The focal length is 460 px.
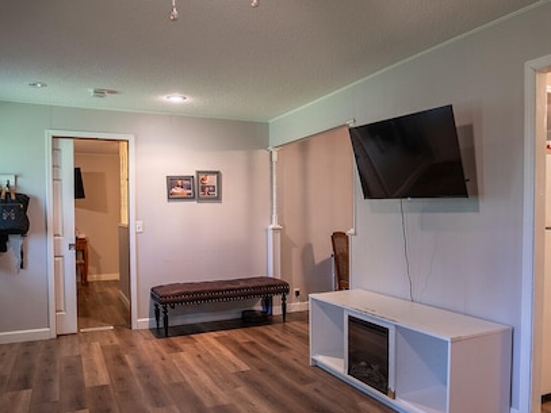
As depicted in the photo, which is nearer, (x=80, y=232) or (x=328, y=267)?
(x=328, y=267)

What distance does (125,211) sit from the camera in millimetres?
6081

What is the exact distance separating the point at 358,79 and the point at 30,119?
3271 mm

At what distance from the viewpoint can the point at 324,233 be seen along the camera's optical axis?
20.2ft

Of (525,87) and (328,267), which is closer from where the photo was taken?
(525,87)

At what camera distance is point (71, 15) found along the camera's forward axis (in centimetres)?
271

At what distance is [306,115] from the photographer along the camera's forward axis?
15.9 feet

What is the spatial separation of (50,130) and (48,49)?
179cm

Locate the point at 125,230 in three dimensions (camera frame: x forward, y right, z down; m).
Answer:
(5.88, -1.89, 0.32)

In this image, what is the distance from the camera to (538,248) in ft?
8.35

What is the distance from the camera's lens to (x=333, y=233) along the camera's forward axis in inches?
239

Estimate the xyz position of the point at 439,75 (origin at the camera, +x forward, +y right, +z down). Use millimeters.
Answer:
(3186, 1128, -898)

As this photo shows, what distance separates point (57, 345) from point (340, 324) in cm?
279

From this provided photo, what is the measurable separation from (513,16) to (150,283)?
4.26 meters

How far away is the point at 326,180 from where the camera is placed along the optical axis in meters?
6.17

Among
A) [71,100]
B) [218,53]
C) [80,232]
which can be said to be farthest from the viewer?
[80,232]

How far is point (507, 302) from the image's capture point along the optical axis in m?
2.69

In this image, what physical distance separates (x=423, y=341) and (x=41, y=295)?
3817 mm

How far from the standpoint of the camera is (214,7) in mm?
2594

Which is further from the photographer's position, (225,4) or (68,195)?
(68,195)

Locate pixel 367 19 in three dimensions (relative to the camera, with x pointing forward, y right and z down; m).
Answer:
(2.73, 0.54, -1.08)

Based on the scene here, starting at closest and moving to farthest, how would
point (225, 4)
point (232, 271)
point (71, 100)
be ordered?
point (225, 4) → point (71, 100) → point (232, 271)

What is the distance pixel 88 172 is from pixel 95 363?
5.43 meters
